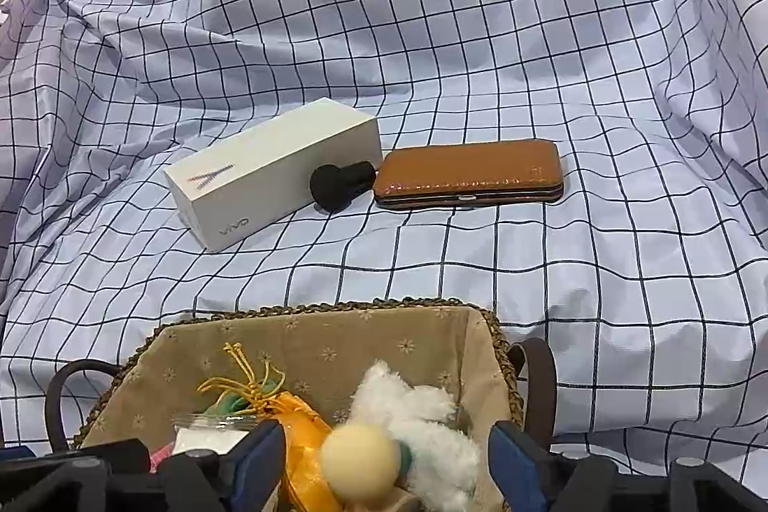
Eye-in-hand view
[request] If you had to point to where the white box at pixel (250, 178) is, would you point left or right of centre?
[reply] left
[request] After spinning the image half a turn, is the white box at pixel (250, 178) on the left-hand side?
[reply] no
